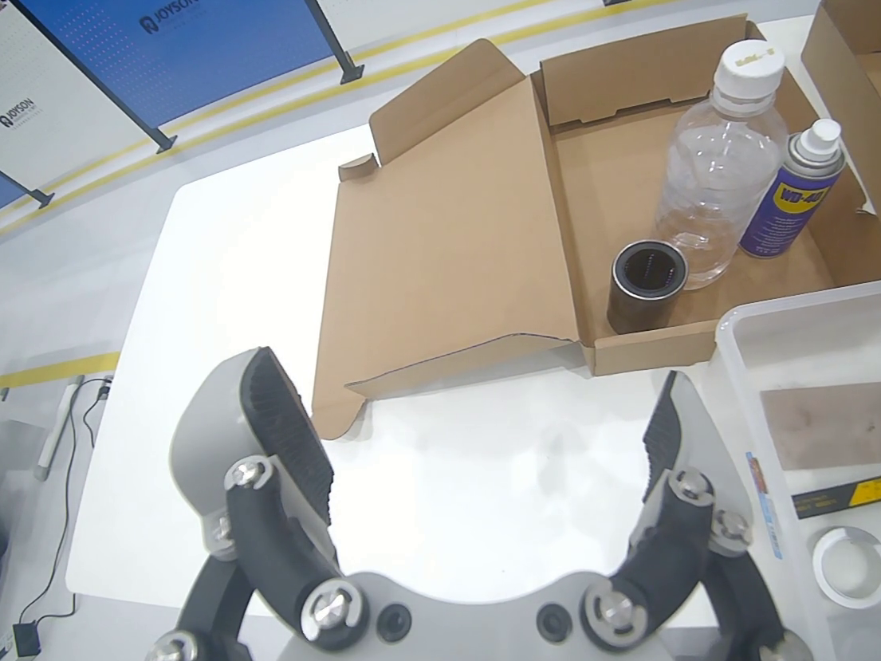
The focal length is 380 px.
- What's the overall length of the bottle at pixel (727, 144)? [cm]
= 12.6
- Not the length, the width: how wide is the bottle at pixel (727, 144)? [cm]
= 6.2
